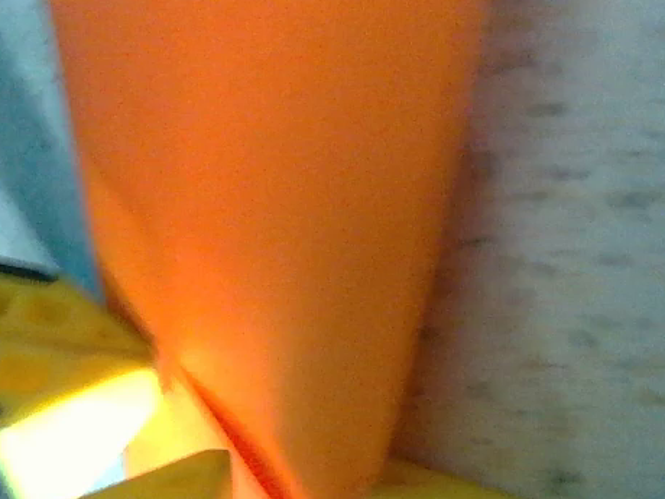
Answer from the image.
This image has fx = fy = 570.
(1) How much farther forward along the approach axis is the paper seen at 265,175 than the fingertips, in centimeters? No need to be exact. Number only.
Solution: 2
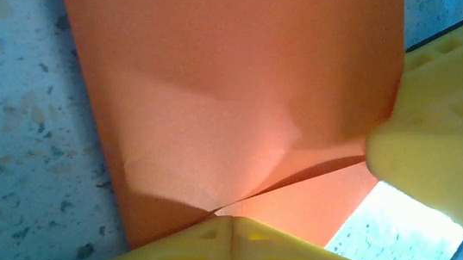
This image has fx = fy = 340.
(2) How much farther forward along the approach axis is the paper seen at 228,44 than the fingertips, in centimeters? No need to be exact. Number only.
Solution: 1
